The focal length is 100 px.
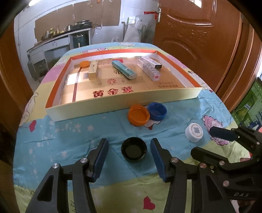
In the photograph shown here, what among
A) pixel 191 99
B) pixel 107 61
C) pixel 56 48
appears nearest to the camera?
pixel 191 99

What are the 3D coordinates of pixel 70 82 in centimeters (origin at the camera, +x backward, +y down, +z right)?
(-19.0, -7.4, -13.7)

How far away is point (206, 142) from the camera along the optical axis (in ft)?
0.42

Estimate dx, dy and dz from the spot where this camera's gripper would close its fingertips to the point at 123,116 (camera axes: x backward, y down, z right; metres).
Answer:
(-0.021, -0.031, -0.010)

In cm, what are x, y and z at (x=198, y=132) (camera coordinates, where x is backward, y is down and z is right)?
(-12.8, 2.8, 10.5)

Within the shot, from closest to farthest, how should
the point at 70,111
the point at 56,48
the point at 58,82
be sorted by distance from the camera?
the point at 70,111, the point at 58,82, the point at 56,48

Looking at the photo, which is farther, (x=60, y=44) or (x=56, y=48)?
(x=56, y=48)

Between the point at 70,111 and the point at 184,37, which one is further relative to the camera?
the point at 184,37

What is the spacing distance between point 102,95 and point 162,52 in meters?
0.43

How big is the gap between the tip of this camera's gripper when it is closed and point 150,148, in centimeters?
2.9

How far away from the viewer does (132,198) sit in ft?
0.27

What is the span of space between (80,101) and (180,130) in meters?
0.15

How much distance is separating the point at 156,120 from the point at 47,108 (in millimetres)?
164

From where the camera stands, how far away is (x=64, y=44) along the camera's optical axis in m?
1.02

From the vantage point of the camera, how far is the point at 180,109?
171mm

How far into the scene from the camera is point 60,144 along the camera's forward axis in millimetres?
113

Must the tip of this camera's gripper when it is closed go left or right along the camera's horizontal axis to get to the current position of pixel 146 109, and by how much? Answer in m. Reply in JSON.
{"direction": "right", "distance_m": 0.024}

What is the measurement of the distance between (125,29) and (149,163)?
2149 millimetres

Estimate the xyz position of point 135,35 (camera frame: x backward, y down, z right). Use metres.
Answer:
(-1.083, -1.091, 0.072)

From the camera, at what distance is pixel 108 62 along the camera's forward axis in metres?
0.27

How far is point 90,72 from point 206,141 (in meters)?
0.26

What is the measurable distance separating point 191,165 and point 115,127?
107 millimetres

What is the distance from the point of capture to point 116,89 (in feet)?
0.62

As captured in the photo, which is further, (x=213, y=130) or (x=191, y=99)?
(x=191, y=99)

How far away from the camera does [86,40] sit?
3.860 ft

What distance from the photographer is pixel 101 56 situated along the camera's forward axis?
27.4 centimetres

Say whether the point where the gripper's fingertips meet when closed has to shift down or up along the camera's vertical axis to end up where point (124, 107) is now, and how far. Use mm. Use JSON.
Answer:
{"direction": "up", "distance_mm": 46}
